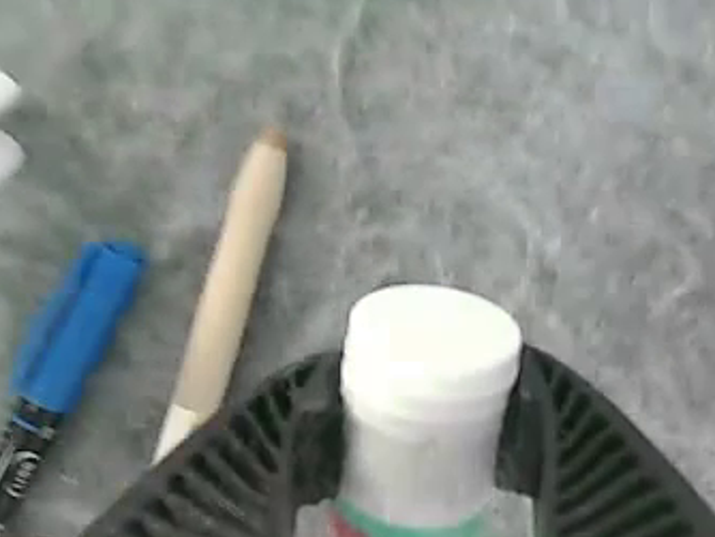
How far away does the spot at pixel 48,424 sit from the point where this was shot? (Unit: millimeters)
The depth is 234 millimeters.

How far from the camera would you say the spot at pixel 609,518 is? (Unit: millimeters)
That's 97 millimeters.

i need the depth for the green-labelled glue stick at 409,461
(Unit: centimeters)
It's roughly 11.6 centimeters from the lens.

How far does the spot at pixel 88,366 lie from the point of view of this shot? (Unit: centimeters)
Depth: 23.5 centimeters.

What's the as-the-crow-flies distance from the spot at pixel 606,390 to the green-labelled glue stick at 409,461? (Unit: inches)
Around 4.8 inches.

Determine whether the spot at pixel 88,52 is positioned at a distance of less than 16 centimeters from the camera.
No.

